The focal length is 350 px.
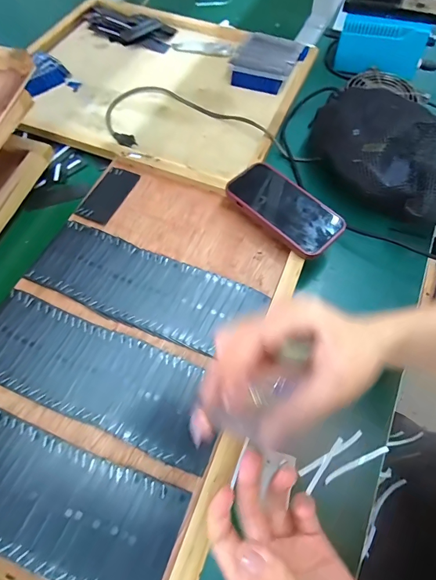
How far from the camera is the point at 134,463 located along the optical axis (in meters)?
0.34

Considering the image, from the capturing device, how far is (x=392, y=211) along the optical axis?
47.7 centimetres

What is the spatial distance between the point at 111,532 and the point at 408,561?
360 mm

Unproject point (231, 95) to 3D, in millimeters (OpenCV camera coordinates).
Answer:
(25, -356, 631)

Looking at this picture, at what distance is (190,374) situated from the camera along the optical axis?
1.202 ft

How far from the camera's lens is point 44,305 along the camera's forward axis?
404 mm

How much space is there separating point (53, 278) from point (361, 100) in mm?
469

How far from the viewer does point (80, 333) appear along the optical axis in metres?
0.39

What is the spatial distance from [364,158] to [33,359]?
1.546 feet

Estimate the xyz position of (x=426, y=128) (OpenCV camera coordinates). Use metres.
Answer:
(0.252, -0.195, 0.412)

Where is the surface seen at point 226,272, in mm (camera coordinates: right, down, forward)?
(10, -22, 428)

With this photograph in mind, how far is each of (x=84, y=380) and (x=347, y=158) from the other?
427 mm

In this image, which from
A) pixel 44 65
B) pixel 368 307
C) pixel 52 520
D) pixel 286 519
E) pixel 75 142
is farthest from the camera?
pixel 44 65

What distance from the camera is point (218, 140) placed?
1.862ft

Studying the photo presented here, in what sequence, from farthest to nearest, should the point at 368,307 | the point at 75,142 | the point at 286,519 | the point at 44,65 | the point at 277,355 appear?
the point at 44,65
the point at 75,142
the point at 368,307
the point at 286,519
the point at 277,355

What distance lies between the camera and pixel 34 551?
30.3 cm

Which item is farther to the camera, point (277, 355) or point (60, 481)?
point (60, 481)

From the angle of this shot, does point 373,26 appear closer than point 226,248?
No

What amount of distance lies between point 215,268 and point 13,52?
349 mm

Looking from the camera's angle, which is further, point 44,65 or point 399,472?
point 44,65

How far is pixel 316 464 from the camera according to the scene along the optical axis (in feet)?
1.18

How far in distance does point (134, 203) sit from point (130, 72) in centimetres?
39.9

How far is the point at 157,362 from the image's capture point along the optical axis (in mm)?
374
